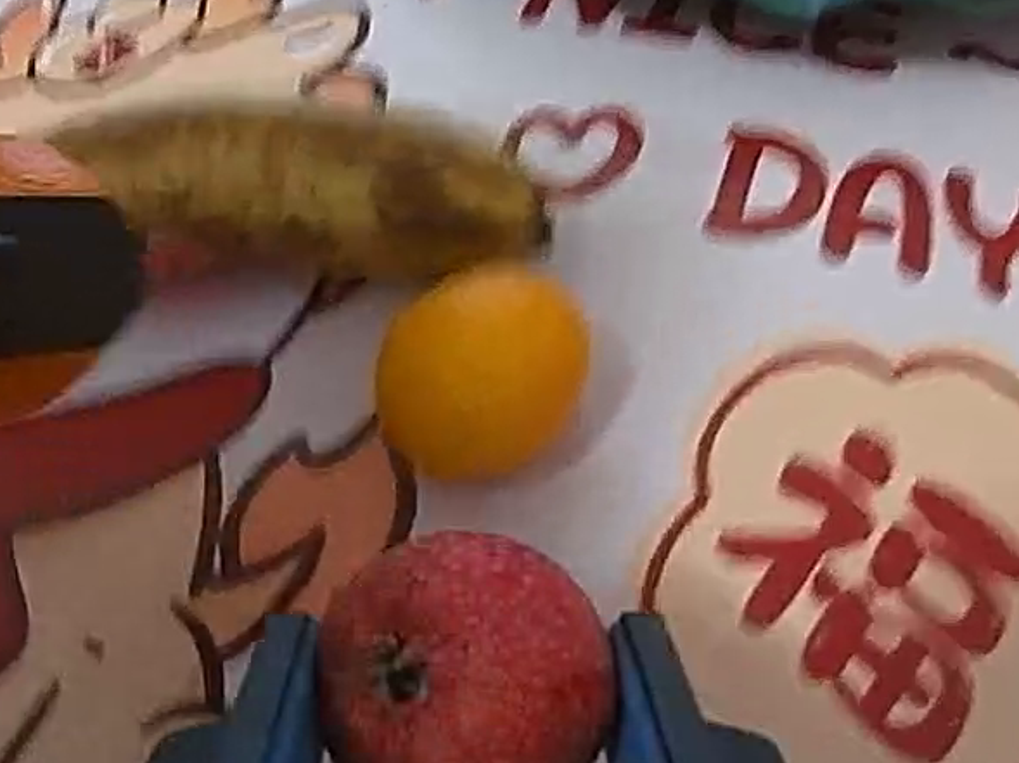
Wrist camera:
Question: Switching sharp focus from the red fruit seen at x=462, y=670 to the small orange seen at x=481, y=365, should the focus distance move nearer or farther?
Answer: Farther.

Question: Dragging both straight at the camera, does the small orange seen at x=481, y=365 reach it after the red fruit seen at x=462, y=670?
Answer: Yes.

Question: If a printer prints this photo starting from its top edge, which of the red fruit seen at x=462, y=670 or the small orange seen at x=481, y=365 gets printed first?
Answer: The small orange.

